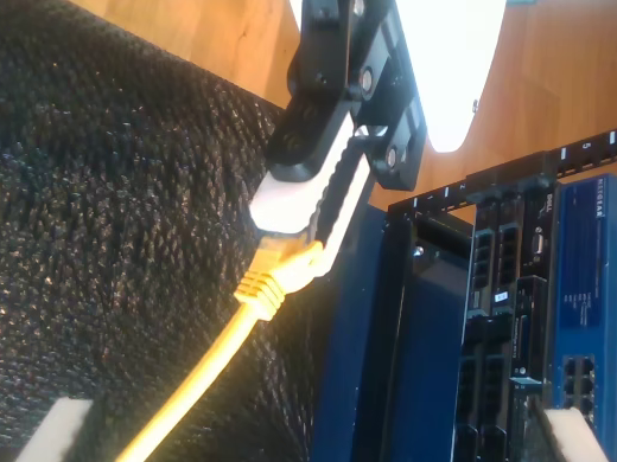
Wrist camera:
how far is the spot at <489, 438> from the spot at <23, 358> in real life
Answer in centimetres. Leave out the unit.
34.0
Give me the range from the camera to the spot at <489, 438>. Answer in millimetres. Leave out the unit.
547
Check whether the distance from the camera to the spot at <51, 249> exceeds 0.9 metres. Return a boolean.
False
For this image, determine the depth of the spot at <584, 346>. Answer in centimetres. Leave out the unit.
51.6
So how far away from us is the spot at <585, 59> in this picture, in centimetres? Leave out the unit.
249.7
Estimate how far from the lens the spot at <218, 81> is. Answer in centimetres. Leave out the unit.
60.8
